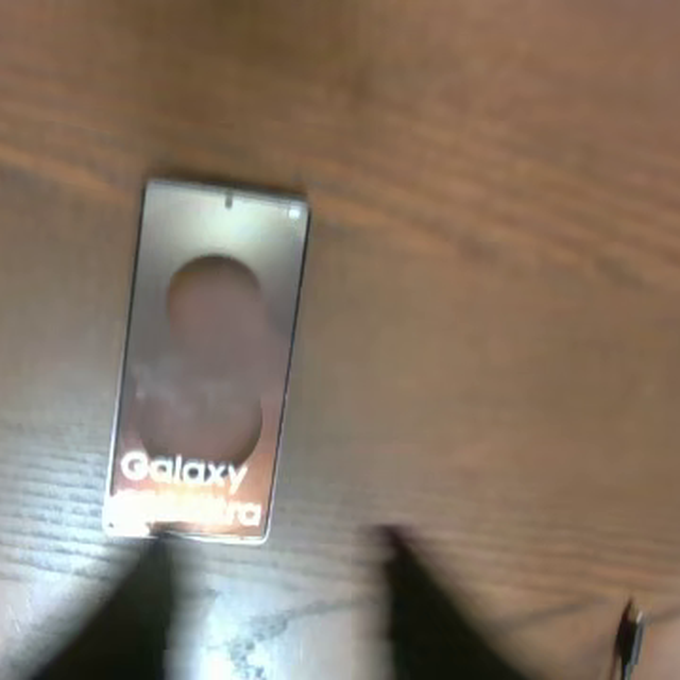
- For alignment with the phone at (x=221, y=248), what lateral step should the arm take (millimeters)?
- 33 millimetres left
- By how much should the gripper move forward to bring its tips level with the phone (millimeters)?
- 196 millimetres
